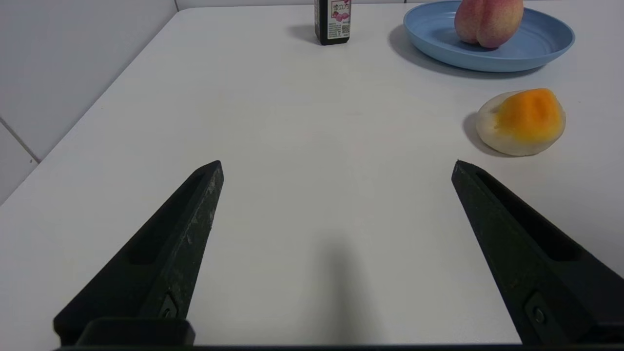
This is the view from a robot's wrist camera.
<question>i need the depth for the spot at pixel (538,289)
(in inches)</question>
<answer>about 3in</answer>
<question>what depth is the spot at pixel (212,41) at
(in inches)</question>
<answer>about 18in</answer>
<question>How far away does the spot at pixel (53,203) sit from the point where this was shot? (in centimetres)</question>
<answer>about 24cm</answer>
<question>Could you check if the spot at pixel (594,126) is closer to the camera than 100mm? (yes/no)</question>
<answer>no</answer>
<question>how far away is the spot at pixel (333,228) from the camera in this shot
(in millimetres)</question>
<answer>about 214mm</answer>
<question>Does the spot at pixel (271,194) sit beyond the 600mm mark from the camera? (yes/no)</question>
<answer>no</answer>
